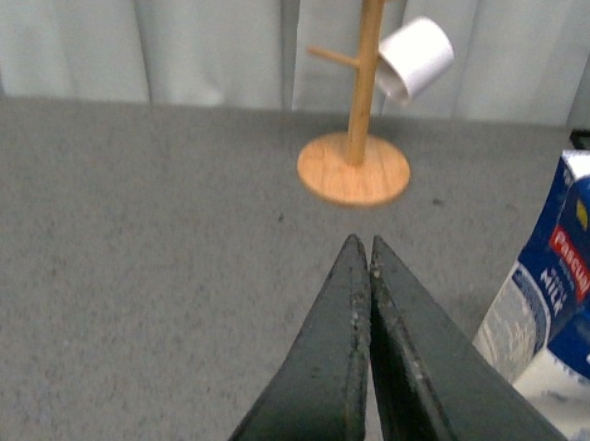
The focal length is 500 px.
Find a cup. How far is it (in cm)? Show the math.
Pixel: (417, 53)
Edges: (379, 85), (442, 31)
Span in pixels = sqrt((442 - 379)^2 + (85 - 31)^2) = 83 px
Actual span: about 8.9 cm
Depth = focal length * actual span / span in pixels = 500 * 8.9 / 83 = 53.6 cm
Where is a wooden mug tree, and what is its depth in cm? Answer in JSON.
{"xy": [357, 170], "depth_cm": 57.2}
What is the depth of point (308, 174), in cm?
56.4
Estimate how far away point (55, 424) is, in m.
0.34
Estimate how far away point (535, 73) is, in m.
0.67
